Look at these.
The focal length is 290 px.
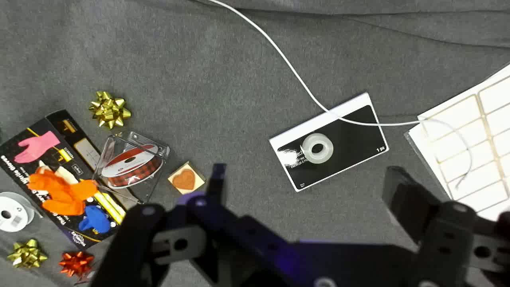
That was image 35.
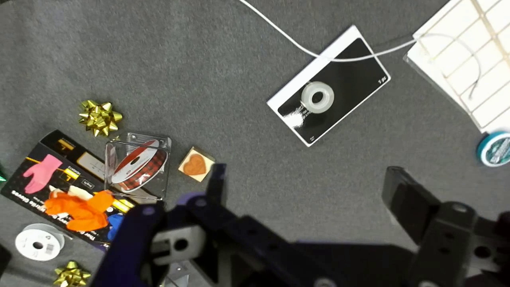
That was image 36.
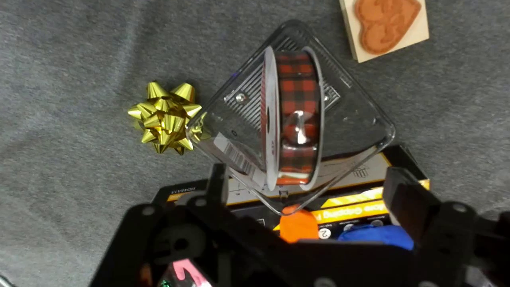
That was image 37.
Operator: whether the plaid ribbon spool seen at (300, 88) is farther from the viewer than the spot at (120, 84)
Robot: Nope
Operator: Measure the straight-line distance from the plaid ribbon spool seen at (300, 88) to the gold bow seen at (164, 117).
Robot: 5.1 inches
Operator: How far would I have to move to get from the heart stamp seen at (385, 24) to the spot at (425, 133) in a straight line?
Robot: 4.6 inches
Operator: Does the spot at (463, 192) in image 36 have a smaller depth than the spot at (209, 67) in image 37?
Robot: Nope
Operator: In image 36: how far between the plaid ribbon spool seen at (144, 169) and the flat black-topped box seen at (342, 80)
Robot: 14.5 inches
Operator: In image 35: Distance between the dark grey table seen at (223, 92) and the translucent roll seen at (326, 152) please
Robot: 8.6 inches
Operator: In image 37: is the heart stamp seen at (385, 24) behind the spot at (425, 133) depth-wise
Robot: Nope
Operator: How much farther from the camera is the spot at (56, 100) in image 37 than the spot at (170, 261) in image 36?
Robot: 6.0 inches
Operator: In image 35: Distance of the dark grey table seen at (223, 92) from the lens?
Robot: 20.7 inches
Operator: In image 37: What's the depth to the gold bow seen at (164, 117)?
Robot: 9.5 inches
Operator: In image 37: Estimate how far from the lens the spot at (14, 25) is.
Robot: 9.4 inches
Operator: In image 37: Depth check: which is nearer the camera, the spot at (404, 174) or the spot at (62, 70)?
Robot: The spot at (404, 174)
